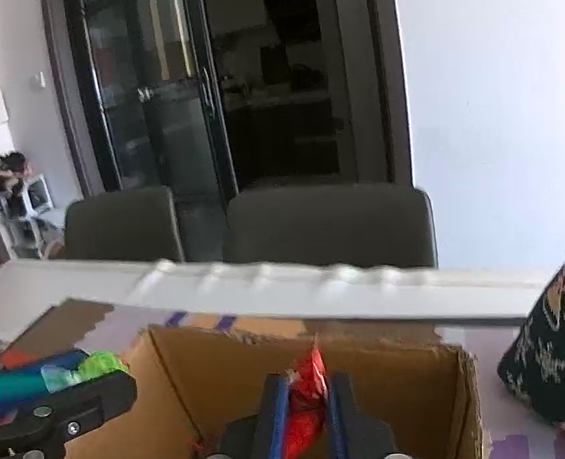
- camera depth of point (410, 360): 0.23 m
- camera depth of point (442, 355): 0.22 m
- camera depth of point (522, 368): 0.30 m
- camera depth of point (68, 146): 1.80 m
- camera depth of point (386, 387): 0.24 m
